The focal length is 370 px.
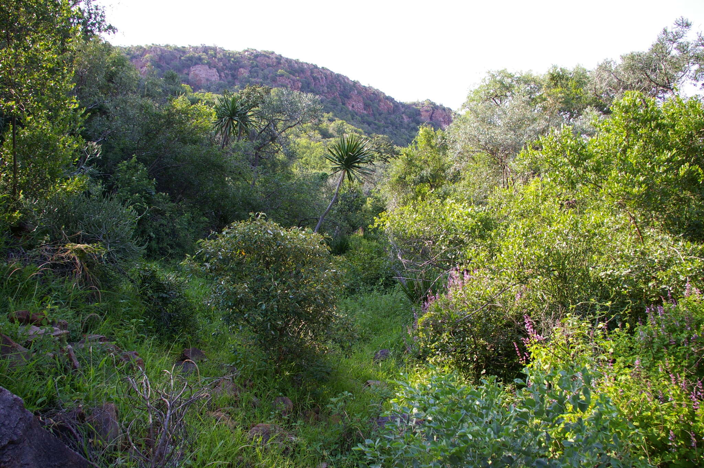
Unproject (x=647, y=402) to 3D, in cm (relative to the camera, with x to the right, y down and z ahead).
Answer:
(180, 103, 226)

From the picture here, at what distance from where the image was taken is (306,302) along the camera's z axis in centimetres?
360

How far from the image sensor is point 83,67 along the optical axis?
994 cm

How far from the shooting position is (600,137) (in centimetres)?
516

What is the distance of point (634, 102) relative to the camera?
5.01m

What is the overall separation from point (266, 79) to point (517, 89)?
3952cm

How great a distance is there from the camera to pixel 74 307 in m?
3.79

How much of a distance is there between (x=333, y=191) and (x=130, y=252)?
13.1 meters

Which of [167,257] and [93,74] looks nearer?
[167,257]

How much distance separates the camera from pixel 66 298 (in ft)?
12.3

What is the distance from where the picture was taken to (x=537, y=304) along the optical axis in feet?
13.6

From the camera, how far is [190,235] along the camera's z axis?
9.17m

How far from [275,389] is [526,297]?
9.56ft

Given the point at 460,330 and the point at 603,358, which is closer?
the point at 603,358

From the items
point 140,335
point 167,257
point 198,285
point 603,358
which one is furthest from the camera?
point 167,257

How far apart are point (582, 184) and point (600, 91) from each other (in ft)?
47.3

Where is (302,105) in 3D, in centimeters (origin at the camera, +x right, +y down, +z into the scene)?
(-208, -544, 1562)

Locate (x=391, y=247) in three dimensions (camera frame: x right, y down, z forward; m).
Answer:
(0.90, 0.31, 8.45)

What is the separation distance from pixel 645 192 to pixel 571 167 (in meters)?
0.98

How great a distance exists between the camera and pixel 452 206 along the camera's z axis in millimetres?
7508

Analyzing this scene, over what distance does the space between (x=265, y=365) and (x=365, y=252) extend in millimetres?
7455

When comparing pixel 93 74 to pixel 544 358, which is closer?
pixel 544 358

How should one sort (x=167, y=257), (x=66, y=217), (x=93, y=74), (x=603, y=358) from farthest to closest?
(x=93, y=74) > (x=167, y=257) > (x=66, y=217) > (x=603, y=358)
